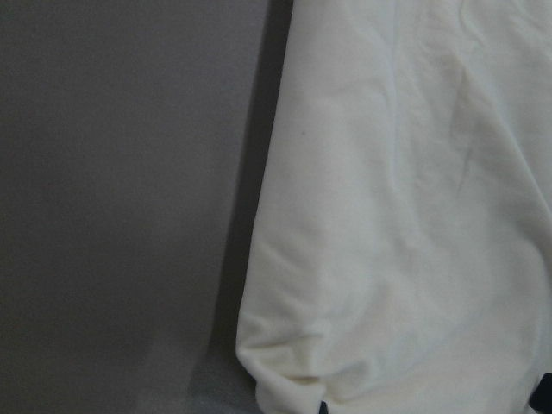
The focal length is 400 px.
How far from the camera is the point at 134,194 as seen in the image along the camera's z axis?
14.0 centimetres

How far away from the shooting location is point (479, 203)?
0.196 meters

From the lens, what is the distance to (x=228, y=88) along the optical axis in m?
0.152

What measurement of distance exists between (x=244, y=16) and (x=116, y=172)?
7.6 cm

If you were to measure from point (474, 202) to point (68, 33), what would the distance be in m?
0.184

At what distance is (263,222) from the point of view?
0.471 ft

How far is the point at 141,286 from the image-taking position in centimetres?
14.1

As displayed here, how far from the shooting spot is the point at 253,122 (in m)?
0.157

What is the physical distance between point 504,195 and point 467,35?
0.080 meters

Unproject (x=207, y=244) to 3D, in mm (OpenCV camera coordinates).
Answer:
(-26, 13, 150)

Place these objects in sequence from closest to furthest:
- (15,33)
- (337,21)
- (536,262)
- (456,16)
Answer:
(15,33) → (337,21) → (456,16) → (536,262)

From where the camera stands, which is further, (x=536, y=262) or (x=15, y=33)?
(x=536, y=262)

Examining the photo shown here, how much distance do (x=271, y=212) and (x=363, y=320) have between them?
0.197 ft

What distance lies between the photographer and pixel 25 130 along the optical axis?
127 mm

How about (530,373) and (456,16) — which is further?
(530,373)

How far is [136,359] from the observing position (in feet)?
0.462

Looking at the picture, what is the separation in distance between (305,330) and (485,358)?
113 mm

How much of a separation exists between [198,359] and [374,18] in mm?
149

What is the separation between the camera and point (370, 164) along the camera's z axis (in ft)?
0.532

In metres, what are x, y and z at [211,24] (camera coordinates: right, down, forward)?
(-0.024, -0.069, 0.149)

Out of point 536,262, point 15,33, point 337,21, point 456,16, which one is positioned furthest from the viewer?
point 536,262

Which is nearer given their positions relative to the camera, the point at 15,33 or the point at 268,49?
the point at 15,33

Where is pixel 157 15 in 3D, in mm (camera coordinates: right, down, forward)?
(-42, -69, 142)
